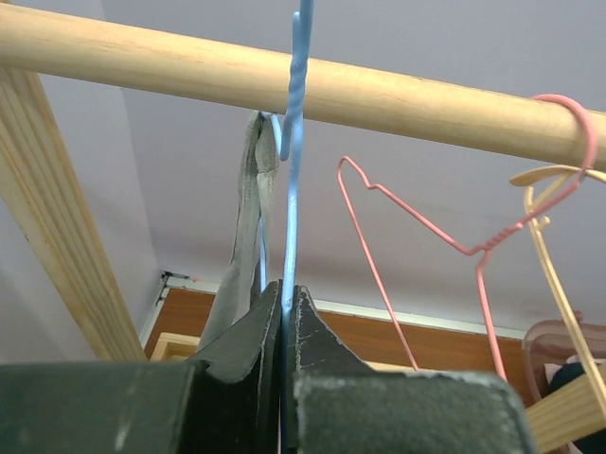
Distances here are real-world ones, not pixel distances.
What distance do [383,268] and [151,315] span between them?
0.451 meters

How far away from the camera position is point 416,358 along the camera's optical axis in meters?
0.702

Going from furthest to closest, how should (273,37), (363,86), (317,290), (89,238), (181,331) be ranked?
(317,290) → (181,331) → (273,37) → (89,238) → (363,86)

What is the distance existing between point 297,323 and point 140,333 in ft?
2.195

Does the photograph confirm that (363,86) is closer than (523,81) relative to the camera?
Yes

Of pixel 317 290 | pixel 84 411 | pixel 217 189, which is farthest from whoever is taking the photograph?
pixel 317 290

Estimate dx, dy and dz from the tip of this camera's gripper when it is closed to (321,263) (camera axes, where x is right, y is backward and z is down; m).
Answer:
(0.032, -0.559, 0.039)

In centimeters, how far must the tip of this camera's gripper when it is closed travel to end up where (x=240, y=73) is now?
10.1

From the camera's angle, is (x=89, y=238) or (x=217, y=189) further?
(x=217, y=189)

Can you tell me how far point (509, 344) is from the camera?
0.758m

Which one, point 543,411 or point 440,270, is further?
point 440,270

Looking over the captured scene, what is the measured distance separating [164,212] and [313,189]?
274mm

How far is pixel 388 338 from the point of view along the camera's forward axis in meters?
0.725

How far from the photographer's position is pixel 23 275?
0.376m

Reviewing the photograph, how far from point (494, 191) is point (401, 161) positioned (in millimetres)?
156

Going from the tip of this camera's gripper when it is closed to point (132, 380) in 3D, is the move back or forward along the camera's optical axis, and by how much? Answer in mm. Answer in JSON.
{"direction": "back", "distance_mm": 115}

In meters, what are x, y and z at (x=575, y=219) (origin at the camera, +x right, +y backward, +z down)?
(0.421, -0.577, -0.016)

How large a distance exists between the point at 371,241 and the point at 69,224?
48.6cm

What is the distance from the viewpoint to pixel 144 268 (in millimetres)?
686

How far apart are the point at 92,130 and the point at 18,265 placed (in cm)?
17.9

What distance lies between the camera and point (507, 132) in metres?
0.172

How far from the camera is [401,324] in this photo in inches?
29.64

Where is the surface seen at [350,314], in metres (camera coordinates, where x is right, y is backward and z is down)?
(0.085, -0.755, 0.173)

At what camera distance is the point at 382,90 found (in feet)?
0.547

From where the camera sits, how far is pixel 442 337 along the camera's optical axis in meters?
0.745

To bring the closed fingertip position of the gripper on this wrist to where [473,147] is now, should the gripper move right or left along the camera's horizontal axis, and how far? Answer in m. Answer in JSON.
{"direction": "right", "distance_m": 0.089}

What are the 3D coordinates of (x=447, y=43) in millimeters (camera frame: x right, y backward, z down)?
(156, -412, -211)
